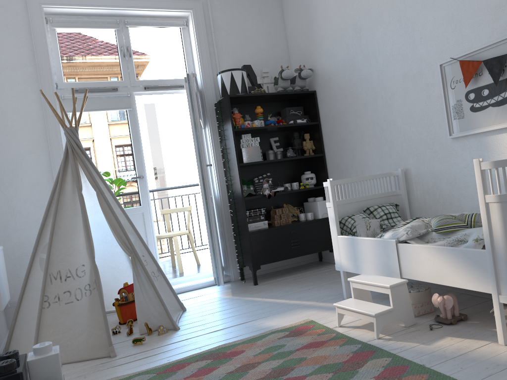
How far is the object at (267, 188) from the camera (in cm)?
391.7
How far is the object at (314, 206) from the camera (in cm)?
428.3
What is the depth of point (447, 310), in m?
2.25
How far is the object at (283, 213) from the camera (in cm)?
422.7
